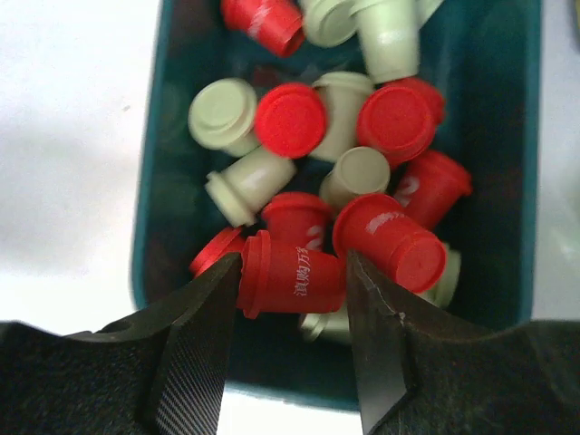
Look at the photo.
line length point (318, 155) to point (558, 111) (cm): 14.1
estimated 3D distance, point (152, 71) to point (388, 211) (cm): 12.0
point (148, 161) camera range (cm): 15.4
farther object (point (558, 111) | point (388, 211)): point (558, 111)
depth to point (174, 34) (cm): 16.2
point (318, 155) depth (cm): 18.3
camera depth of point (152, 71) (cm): 15.6
